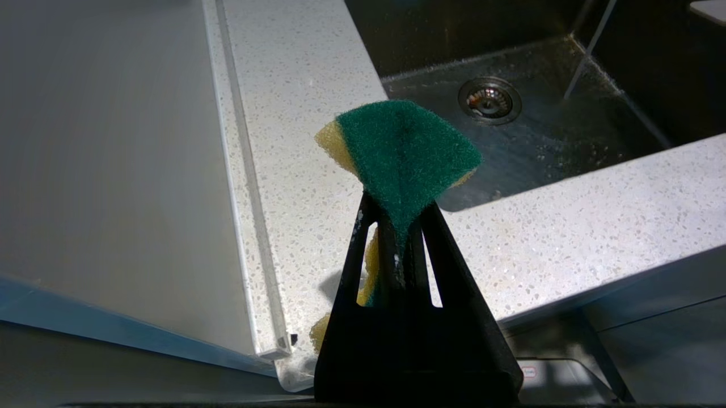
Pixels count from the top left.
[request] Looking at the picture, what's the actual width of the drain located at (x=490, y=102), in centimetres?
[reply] I'd put it at 11.6 cm.
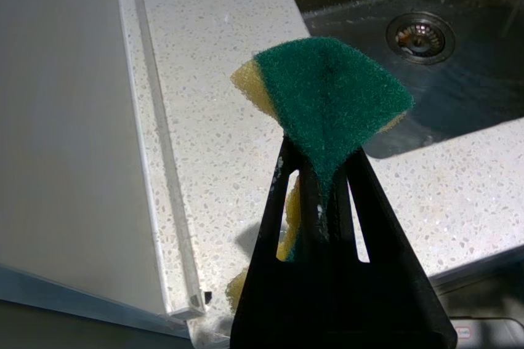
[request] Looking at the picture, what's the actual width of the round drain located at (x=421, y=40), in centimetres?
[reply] I'd put it at 11.6 cm.
